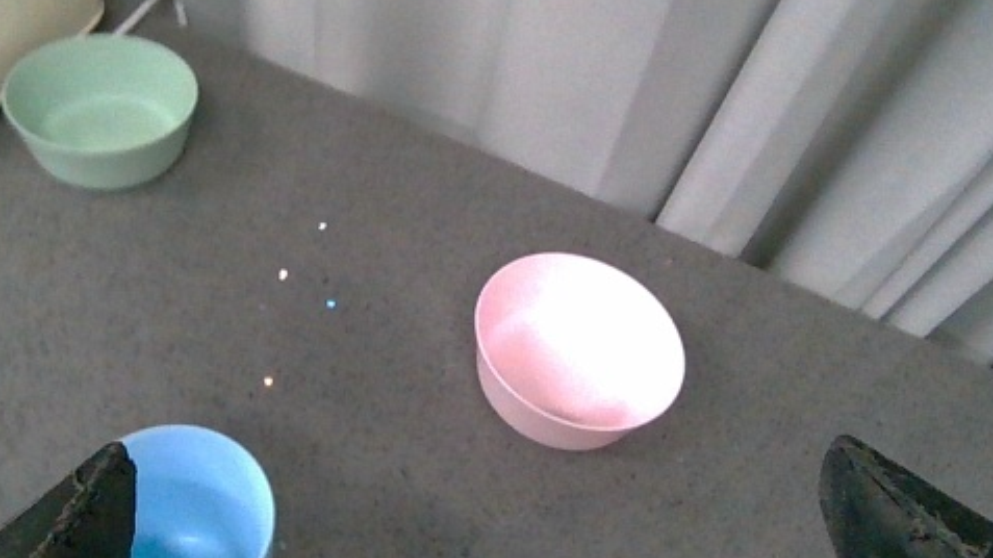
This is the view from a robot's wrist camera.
The pink bowl at pixel <579, 350>, left of the hand or right of it?
Answer: right
What advance is still needed to bring the fingertips level with the pink bowl at pixel <579, 350> in cm? Roughly is fine. Just the number.
Answer: 34
